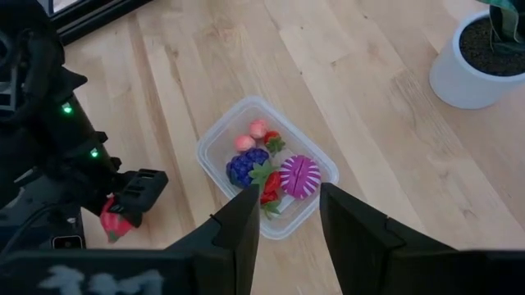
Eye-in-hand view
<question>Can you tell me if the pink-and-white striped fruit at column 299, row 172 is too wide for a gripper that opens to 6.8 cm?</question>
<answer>No</answer>
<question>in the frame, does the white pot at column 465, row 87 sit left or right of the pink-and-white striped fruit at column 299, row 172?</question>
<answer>Right</answer>
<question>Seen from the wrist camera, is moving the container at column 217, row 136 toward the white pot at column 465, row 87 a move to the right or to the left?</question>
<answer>Right</answer>
